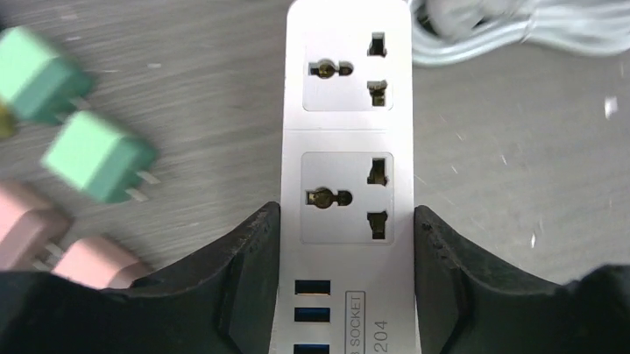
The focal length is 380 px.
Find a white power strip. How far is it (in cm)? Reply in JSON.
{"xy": [346, 286], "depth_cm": 13.2}
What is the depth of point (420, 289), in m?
0.124
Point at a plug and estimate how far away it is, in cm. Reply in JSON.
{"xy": [98, 157], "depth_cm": 21.9}
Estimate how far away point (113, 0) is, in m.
0.250
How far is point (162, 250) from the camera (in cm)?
24.6
